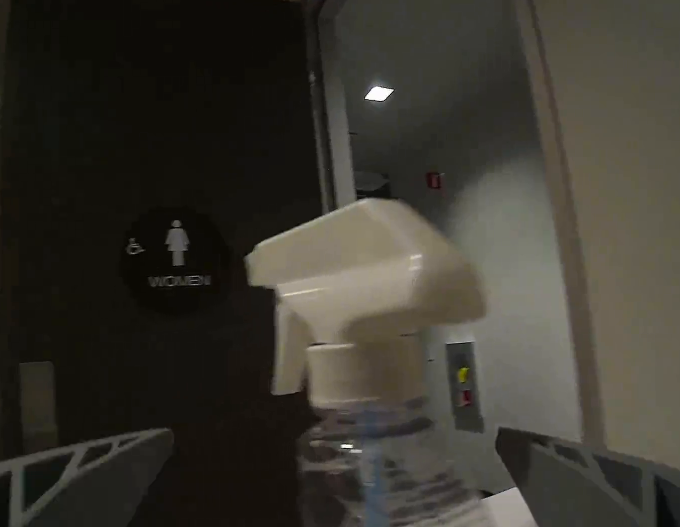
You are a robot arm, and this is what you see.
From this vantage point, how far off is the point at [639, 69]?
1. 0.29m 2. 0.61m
2
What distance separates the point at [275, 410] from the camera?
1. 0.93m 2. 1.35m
2
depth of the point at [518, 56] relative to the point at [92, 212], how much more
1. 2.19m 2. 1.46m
2
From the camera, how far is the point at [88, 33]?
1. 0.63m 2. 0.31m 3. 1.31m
3
